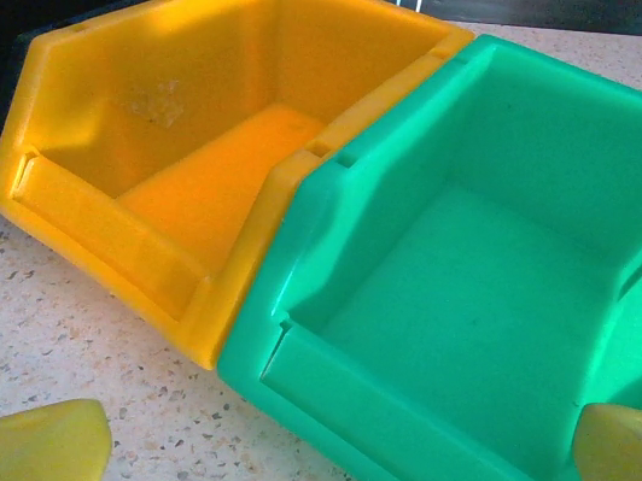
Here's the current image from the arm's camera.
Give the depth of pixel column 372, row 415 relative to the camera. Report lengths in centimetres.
12.5 cm
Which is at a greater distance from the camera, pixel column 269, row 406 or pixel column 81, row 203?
pixel column 81, row 203
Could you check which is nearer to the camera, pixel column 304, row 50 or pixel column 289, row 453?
pixel column 289, row 453
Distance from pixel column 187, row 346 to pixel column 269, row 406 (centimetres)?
3.2 cm
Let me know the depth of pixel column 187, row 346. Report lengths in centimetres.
14.5 cm
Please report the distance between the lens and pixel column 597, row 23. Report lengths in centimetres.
43.1 cm
